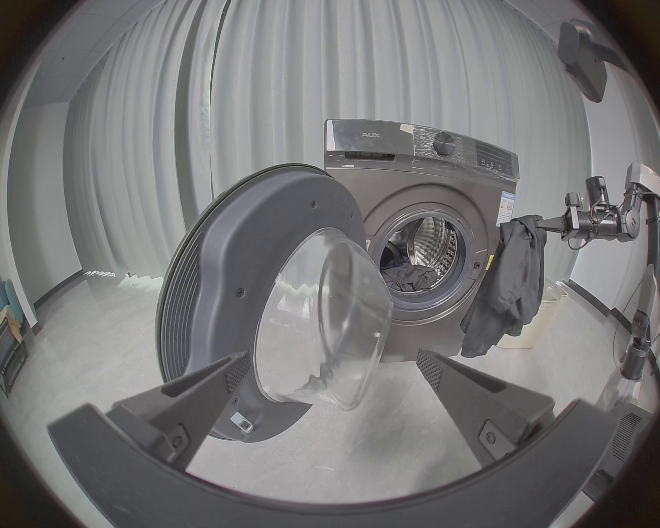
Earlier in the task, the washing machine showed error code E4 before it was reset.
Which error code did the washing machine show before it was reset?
E4
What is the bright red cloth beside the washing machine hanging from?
The cloth is dark grey, not red; it hangs from another robot arm.
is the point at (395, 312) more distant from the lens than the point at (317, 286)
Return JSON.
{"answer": true}
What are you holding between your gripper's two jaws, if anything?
Nothing
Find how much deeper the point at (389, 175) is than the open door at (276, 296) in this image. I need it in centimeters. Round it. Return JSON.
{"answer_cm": 22}
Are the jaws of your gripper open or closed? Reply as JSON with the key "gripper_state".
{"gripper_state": "open"}
